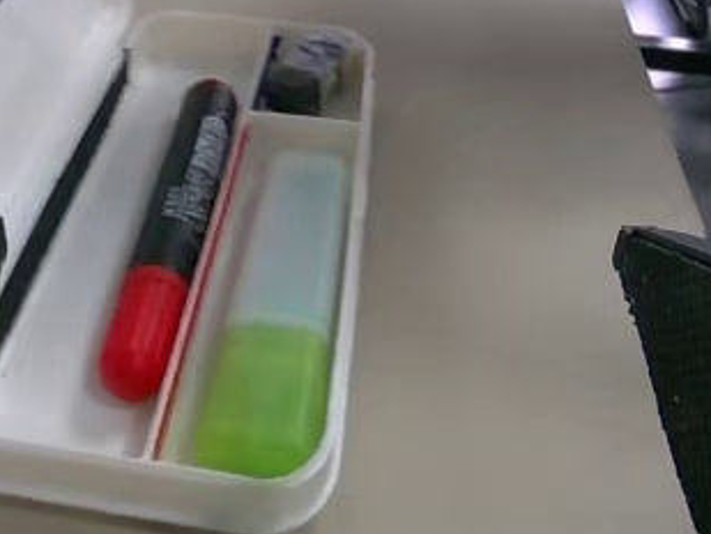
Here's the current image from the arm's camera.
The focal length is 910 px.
Input: how far away is the lime-green capped marker from the camera in this shot
Tell me briefly.
Output: Maybe 19.8 cm.
Input: What is the distance between the camera and point column 387, row 125? Tell me briefly.
Output: 29.6 cm.
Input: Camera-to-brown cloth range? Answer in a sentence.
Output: I can't answer that: there isn't a brown cloth in the photo.
